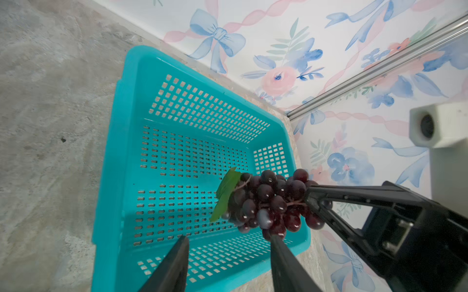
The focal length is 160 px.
Question: Should the end effector go left or right so it's aligned with the teal perforated plastic basket @ 186,130? Tell me briefly.
Answer: My answer: left.

Question: Along the gripper's pointing direction, would the teal perforated plastic basket @ 186,130 lie beyond a 7 in advance? True or false?
Answer: True.

